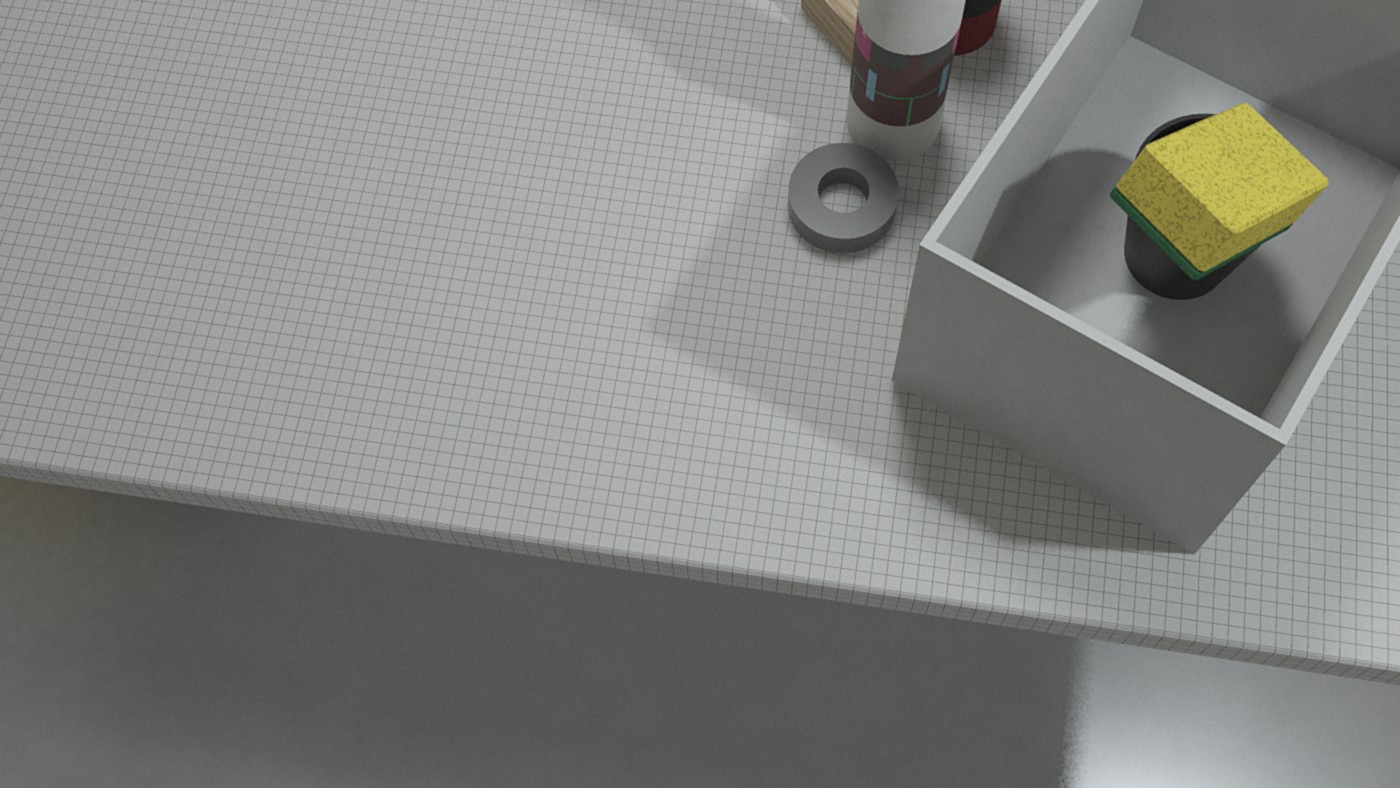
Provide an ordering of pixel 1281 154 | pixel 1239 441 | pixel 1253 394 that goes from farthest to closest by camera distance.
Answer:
pixel 1253 394, pixel 1281 154, pixel 1239 441

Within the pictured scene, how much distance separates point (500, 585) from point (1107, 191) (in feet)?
2.529

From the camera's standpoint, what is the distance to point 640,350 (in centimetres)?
98.8

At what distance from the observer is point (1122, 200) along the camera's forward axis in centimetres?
86.3

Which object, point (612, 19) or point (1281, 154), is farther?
point (612, 19)

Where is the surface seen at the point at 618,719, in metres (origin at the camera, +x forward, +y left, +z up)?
(1.514, 0.076, -0.302)

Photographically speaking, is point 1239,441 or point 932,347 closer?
point 1239,441

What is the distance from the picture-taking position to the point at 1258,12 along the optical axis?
0.982m

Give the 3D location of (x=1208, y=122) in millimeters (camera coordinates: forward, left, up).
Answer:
(875, -272, 145)

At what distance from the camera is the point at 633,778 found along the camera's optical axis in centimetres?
149.2

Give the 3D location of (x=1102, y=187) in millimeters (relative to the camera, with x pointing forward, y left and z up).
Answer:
(1022, -252, 129)

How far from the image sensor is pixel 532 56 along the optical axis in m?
1.074

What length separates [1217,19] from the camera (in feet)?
3.303

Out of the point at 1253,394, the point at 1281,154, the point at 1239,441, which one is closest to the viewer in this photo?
the point at 1239,441

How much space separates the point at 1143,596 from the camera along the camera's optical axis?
0.920 m

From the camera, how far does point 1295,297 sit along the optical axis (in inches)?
38.91

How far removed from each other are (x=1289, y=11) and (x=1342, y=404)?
23.4cm

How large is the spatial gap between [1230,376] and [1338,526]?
10.6 centimetres

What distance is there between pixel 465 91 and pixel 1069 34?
15.79 inches

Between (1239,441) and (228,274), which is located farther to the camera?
(228,274)

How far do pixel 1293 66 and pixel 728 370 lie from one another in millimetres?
395

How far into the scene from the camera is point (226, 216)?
103.2 cm

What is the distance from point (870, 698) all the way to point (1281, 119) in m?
0.694
